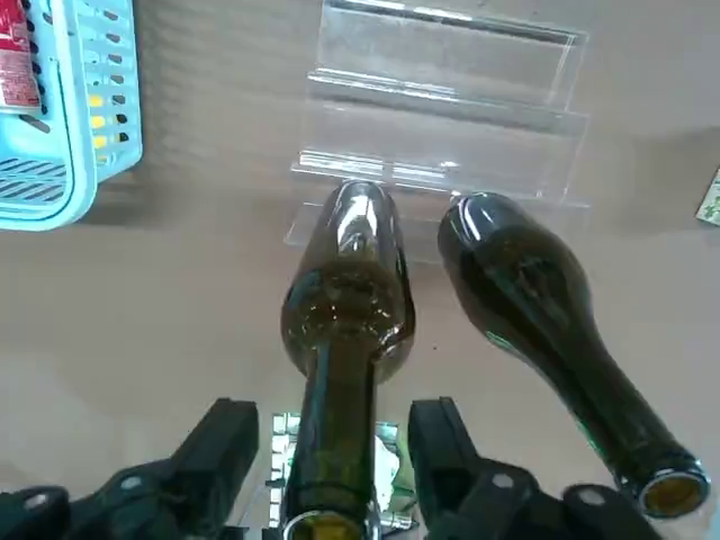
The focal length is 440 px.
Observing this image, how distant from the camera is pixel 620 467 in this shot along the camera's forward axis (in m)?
0.163

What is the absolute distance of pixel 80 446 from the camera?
72.1 cm

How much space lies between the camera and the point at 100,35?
416 millimetres

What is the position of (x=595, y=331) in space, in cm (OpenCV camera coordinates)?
(12.7, 3.1, 23.6)

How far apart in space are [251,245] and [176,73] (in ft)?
0.731

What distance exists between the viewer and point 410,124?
525 mm

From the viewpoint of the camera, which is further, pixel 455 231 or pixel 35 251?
pixel 35 251

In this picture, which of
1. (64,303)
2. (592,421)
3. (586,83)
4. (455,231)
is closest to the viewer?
(592,421)

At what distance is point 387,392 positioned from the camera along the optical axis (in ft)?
2.211

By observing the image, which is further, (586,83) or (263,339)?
(263,339)

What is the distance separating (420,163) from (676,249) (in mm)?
370

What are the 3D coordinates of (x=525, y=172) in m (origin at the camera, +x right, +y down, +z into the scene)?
(0.204, -0.128, 0.546)

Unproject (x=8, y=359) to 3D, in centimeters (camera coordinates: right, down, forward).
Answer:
(-54.1, 12.9, 65.7)

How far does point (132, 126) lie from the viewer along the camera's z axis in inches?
19.79

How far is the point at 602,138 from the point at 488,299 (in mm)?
375

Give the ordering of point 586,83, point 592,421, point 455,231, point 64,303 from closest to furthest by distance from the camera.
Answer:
point 592,421, point 455,231, point 586,83, point 64,303

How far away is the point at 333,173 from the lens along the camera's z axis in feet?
1.795

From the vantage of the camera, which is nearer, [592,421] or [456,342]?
[592,421]

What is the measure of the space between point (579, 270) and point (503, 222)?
0.219ft

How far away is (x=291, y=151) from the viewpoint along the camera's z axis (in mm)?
537

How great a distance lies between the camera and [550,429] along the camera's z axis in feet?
2.304

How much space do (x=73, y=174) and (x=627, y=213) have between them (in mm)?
627

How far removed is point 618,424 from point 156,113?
556 millimetres
